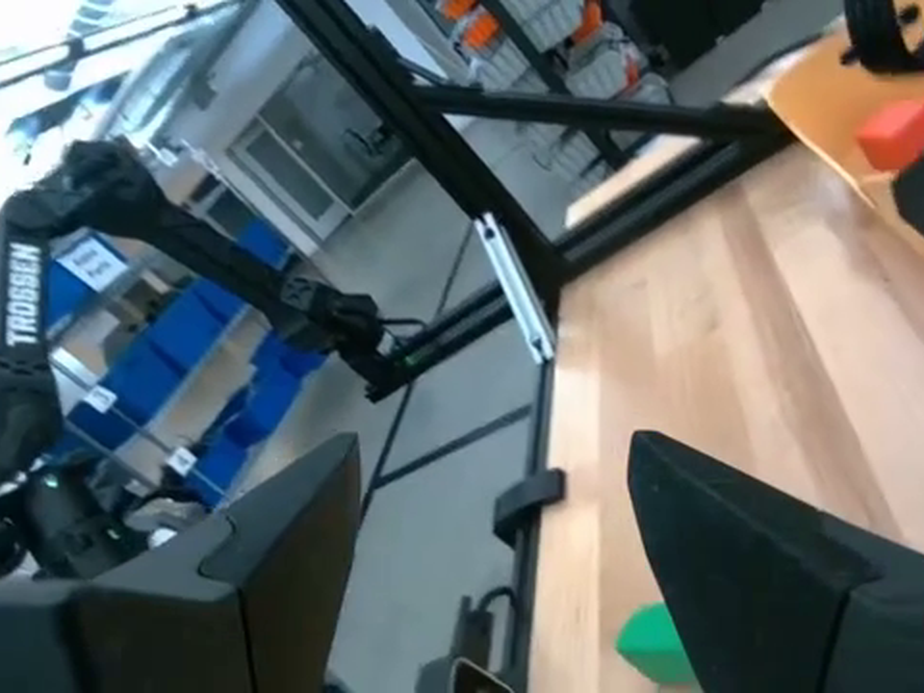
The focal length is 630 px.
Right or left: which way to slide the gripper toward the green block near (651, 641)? right
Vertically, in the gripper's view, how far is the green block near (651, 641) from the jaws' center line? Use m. down 0.145
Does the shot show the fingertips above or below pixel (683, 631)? above
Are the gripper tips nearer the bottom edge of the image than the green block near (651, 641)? no
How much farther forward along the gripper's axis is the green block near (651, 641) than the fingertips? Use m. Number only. 0.099
